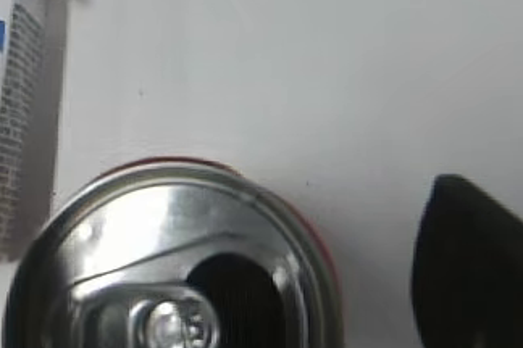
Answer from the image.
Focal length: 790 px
Prompt: From where this photo was taken, how far away is the cola at (173, 337)?
[A] 18 cm
[B] 12 cm
Response: [B] 12 cm

